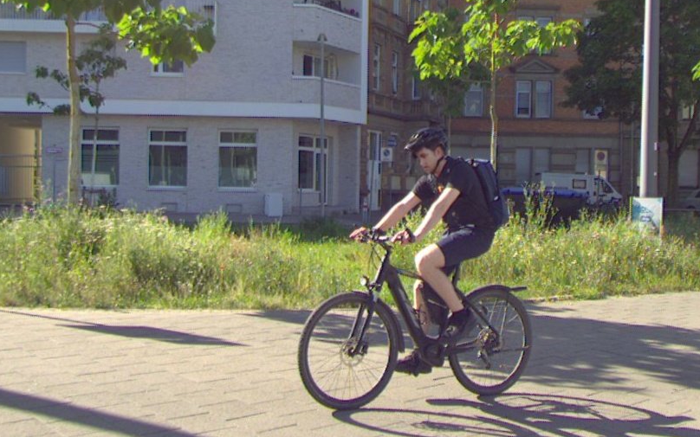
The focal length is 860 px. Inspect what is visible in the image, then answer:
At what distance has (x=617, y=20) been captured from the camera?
32.9 metres

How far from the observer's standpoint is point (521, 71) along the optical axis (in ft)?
163

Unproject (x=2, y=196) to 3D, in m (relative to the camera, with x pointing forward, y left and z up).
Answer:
(39.29, 16.09, 0.99)

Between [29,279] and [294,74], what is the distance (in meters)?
25.2

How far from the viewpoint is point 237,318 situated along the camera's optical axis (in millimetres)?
8178

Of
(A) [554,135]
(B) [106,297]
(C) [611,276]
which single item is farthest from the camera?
(A) [554,135]

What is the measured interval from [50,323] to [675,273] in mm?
9035

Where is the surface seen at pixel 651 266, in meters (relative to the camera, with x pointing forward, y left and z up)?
(12.85, -4.45, -0.68)

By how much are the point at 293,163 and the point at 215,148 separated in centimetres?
320

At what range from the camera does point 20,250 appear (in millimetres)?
9045

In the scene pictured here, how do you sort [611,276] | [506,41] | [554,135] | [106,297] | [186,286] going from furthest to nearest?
1. [554,135]
2. [506,41]
3. [611,276]
4. [186,286]
5. [106,297]

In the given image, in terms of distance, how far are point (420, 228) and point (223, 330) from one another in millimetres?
2809

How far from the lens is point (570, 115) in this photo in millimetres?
49947

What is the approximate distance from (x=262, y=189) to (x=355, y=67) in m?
6.90

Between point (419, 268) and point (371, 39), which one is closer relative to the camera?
point (419, 268)

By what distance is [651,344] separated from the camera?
307 inches

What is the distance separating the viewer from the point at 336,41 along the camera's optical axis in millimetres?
35183

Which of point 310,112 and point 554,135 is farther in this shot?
point 554,135

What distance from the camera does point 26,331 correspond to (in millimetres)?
7101

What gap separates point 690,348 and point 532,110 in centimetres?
4357

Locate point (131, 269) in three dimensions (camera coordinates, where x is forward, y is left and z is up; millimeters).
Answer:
(9748, 2500, -557)

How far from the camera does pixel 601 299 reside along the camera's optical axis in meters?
10.4
